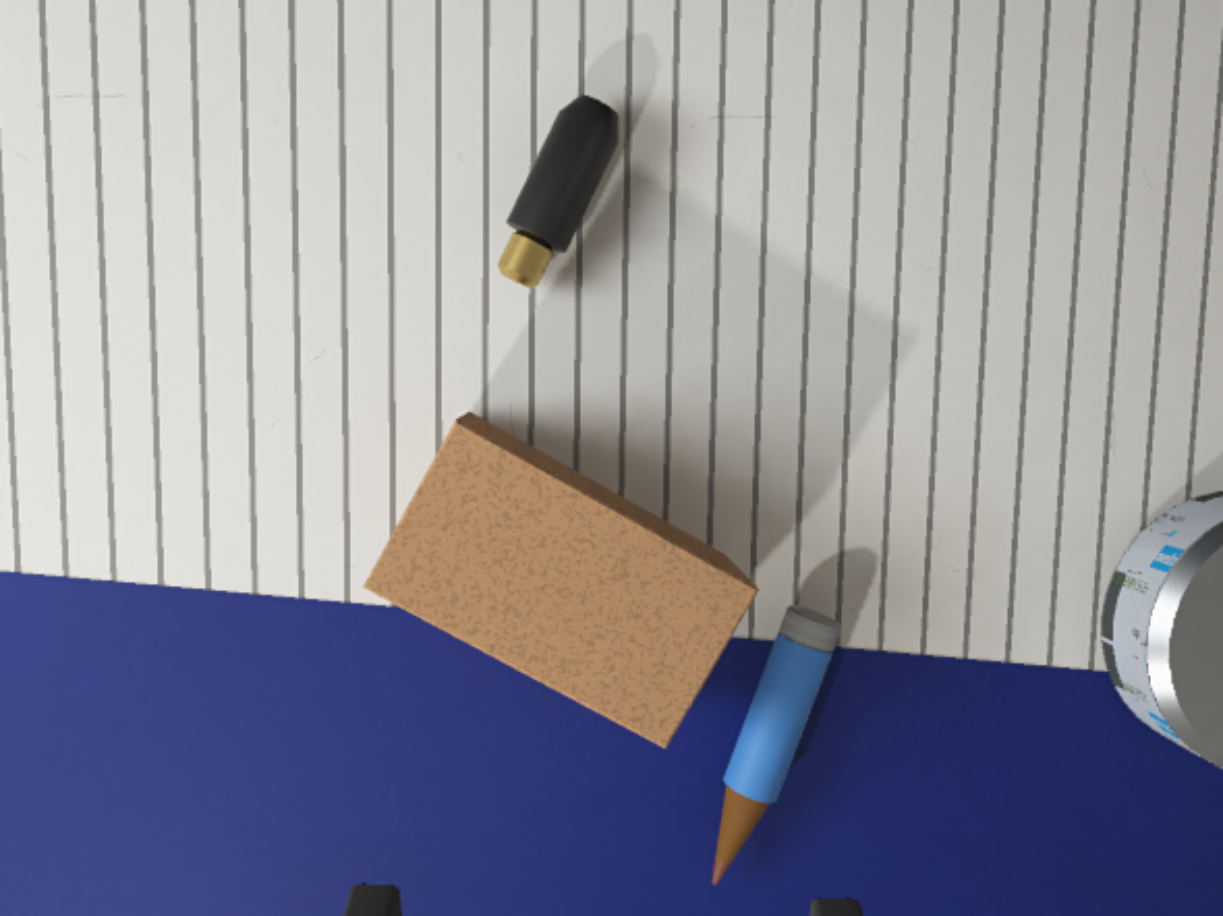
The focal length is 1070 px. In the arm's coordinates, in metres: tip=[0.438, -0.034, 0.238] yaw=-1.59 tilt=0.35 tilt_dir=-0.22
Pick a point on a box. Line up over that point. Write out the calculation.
Box: pixel (562, 579)
Going straight down, the gripper lands at: (568, 603)
Gap right in the image ≈ -0.002 m
Gap up in the image ≈ 0.006 m
Image right, in the arm's axes = (cos(yaw), sin(yaw)) = (cos(-1.59), sin(-1.59)) = (-0.019, -1.000)
Image up, in the arm's axes = (-sin(yaw), cos(yaw)) = (1.000, -0.019)
Move = gap right × image right + gap up × image up = -0.002 × (-0.019, -1.000) + 0.006 × (1.000, -0.019) = (0.006, 0.002) m
New position = tip + move = (0.438, -0.034) + (0.006, 0.002) = (0.444, -0.032) m
Distance to move = √(0.006² + 0.002²) = 0.006 m
Lined up before moving (within 0.02 m)? 0.006 < 0.02, so yes
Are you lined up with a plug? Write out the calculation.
Plug: pixel (558, 187)
Going straight down, the gripper lands at: (568, 603)
Gap right in the image ≈ -0.005 m
Gap up in the image ≈ 0.112 m
Image right, in the arm's axes = (cos(yaw), sin(yaw)) = (cos(-1.59), sin(-1.59)) = (-0.019, -1.000)
Image up, in the arm's axes = (-sin(yaw), cos(yaw)) = (1.000, -0.019)
Move = gap right × image right + gap up × image up = -0.005 × (-0.019, -1.000) + 0.112 × (1.000, -0.019) = (0.112, 0.003) m
New position = tip + move = (0.438, -0.034) + (0.112, 0.003) = (0.550, -0.031) m
Distance to move = √(0.112² + 0.003²) = 0.112 m
Lined up (within 0.02 m)? 0.112 ≥ 0.02, so no
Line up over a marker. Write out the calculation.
Marker: pixel (774, 726)
Going straight down, the gripper lands at: (568, 603)
Gap right in the image ≈ 0.065 m
Gap up in the image ≈ -0.046 m
Image right, in the arm's axes = (cos(yaw), sin(yaw)) = (cos(-1.59), sin(-1.59)) = (-0.019, -1.000)
Image up, in the arm's axes = (-sin(yaw), cos(yaw)) = (1.000, -0.019)
Move = gap right × image right + gap up × image up = 0.065 × (-0.019, -1.000) + (-0.046) × (1.000, -0.019) = (-0.047, -0.064) m
New position = tip + move = (0.438, -0.034) + (-0.047, -0.064) = (0.391, -0.098) m
Distance to move = √((-0.047)² + (-0.064)²) = 0.079 m
Lined up before moving (within 0.02 m)? 0.079 ≥ 0.02, so no
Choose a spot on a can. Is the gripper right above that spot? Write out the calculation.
Can: pixel (1199, 628)
Going straight down, the gripper lands at: (568, 603)
Gap right in the image ≈ 0.185 m
Gap up in the image ≈ -0.009 m
Image right, in the arm's axes = (cos(yaw), sin(yaw)) = (cos(-1.59), sin(-1.59)) = (-0.019, -1.000)
Image up, in the arm's axes = (-sin(yaw), cos(yaw)) = (1.000, -0.019)
Move = gap right × image right + gap up × image up = 0.185 × (-0.019, -1.000) + (-0.009) × (1.000, -0.019) = (-0.013, -0.185) m
New position = tip + move = (0.438, -0.034) + (-0.013, -0.185) = (0.425, -0.219) m
Distance to move = √((-0.013)² + (-0.185)²) = 0.185 m
Lined up (within 0.02 m)? 0.185 ≥ 0.02, so no
